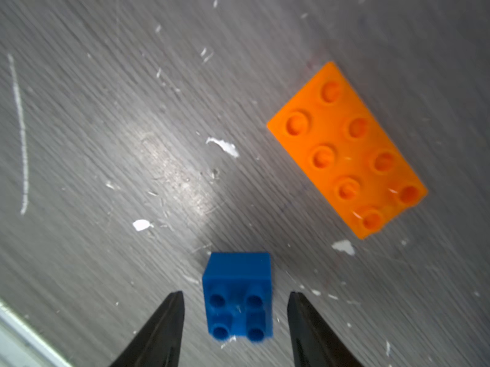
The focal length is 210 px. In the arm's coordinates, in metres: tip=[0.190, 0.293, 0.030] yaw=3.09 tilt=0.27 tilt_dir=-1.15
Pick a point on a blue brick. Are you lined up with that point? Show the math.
Blue brick: pixel (237, 299)
Spot straight below the gripper: (244, 301)
Error right in the image ≈ -0.002 m
Error up in the image ≈ 0.004 m
Image right, in the arm's axes = (cos(yaw), sin(yaw)) = (cos(3.09), sin(3.09)) = (-0.999, 0.052)
Image up, in the arm's axes = (-sin(yaw), cos(yaw)) = (-0.052, -0.999)
Move = error right × image right + error up × image up = -0.002 × (-0.999, 0.052) + 0.004 × (-0.052, -0.999) = (0.002, -0.004) m
Goal = tip + move = (0.190, 0.293) + (0.002, -0.004) = (0.192, 0.289) m
Length of the move = √(0.002² + (-0.004)²) = 0.004 m
Lined up (within 0.02 m)? 0.004 < 0.02, so yes
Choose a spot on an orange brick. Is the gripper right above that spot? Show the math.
Orange brick: pixel (347, 149)
Spot straight below the gripper: (244, 301)
Error right in the image ≈ 0.039 m
Error up in the image ≈ 0.066 m
Image right, in the arm's axes = (cos(yaw), sin(yaw)) = (cos(3.09), sin(3.09)) = (-0.999, 0.052)
Image up, in the arm's axes = (-sin(yaw), cos(yaw)) = (-0.052, -0.999)
Move = error right × image right + error up × image up = 0.039 × (-0.999, 0.052) + 0.066 × (-0.052, -0.999) = (-0.042, -0.064) m
Goal = tip + move = (0.190, 0.293) + (-0.042, -0.064) = (0.148, 0.229) m
Length of the move = √((-0.042)² + (-0.064)²) = 0.077 m
Lined up (within 0.02 m)? 0.077 ≥ 0.02, so no
